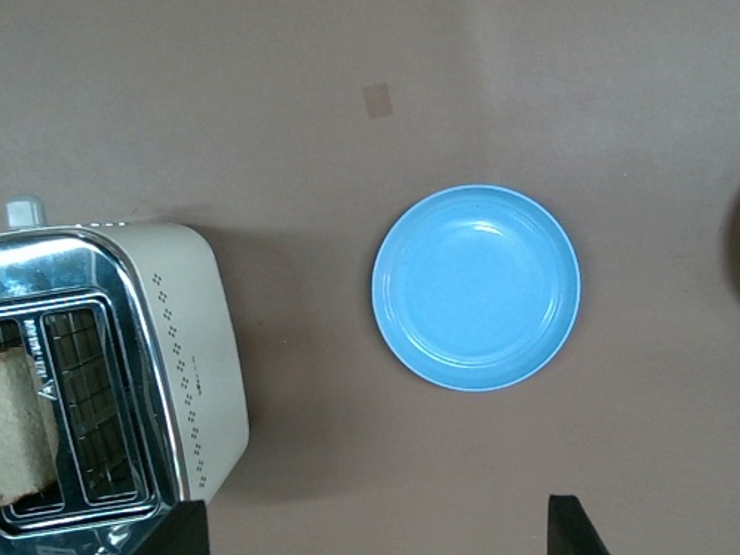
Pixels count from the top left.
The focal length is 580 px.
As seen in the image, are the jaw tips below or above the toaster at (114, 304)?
below
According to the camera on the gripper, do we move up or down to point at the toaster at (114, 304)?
up
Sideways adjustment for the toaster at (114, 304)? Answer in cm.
19.4 left
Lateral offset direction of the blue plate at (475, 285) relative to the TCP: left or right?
right
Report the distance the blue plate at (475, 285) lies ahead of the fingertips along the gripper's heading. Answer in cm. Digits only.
40.2
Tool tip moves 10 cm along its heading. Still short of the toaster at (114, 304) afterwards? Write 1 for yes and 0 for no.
1
